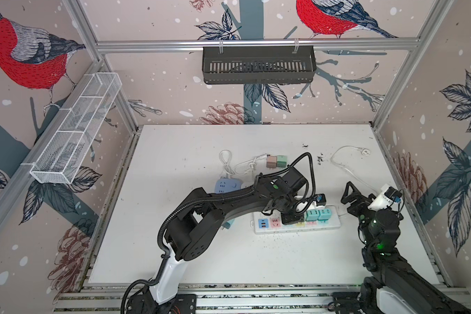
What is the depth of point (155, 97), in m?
1.15
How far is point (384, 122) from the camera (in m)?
1.22
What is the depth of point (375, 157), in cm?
110.7
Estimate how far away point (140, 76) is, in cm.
107.4
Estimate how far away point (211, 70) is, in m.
0.95
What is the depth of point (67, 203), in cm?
82.7
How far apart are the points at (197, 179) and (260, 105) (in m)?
0.46
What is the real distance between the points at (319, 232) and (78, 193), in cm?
85.0
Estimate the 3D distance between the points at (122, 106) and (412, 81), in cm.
122.7
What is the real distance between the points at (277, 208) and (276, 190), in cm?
5.3
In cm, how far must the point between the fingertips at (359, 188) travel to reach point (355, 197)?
10.1
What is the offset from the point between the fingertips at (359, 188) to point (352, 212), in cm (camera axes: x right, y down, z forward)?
-5.5, 5.9, -7.1
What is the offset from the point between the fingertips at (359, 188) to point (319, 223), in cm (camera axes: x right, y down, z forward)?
-12.4, 12.8, 3.6
